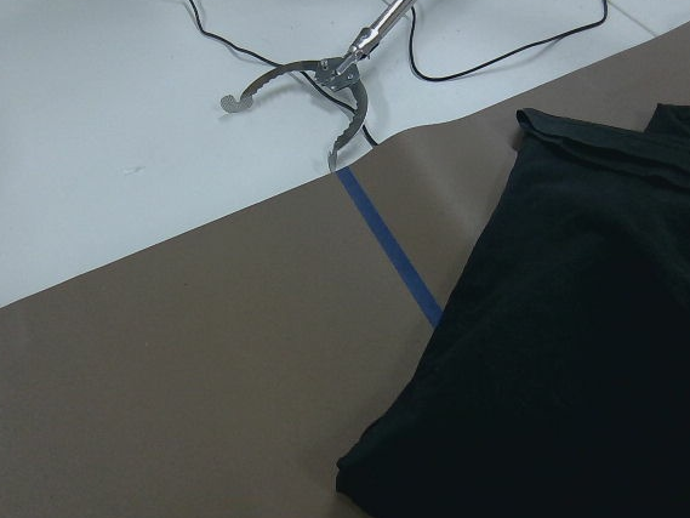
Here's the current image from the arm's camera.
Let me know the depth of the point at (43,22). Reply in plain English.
The depth of the point at (43,22) is 29.5 inches.
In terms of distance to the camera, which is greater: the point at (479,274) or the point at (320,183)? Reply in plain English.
Between the point at (479,274) and the point at (320,183), the one lying at greater depth is the point at (320,183).
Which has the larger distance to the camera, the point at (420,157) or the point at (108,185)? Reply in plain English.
For the point at (420,157) versus the point at (108,185), the deeper object is the point at (108,185).
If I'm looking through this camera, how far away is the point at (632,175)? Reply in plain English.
From where the picture was taken, the point at (632,175) is about 14.4 inches away.
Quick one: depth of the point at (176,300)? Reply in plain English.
By my estimate, the point at (176,300) is 14.2 inches from the camera.
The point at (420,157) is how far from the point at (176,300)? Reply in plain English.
The point at (176,300) and the point at (420,157) sit about 7.6 inches from each other.
